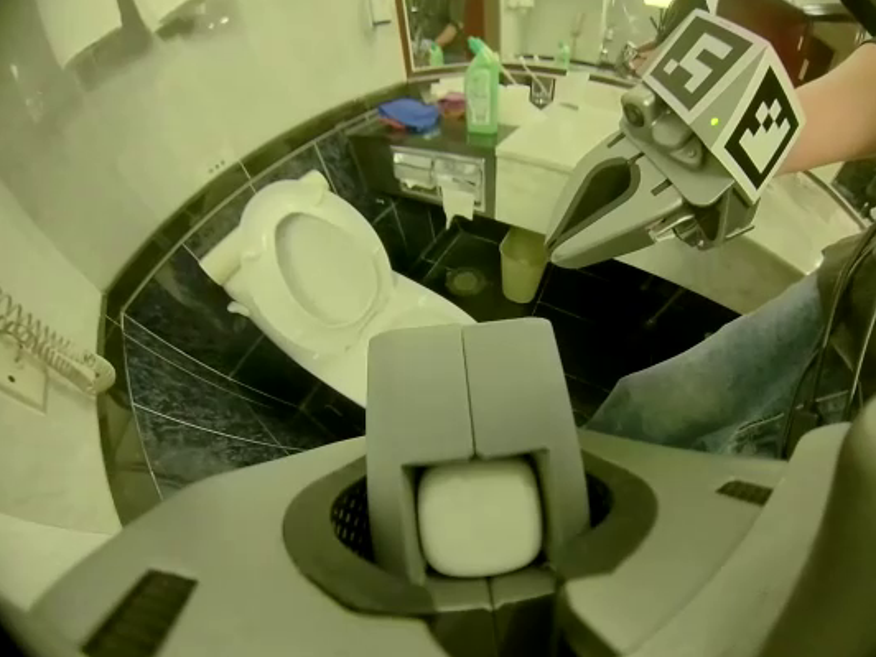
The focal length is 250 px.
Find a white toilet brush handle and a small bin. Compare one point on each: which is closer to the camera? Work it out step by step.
White toilet brush handle: at (476, 522), depth ~ 5.9 cm
Small bin: at (521, 262), depth ~ 96.0 cm
Comparison: 5.9 < 96.0
Answer: white toilet brush handle
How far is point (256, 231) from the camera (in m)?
0.399
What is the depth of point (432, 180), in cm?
69.8
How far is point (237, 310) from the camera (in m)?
0.491
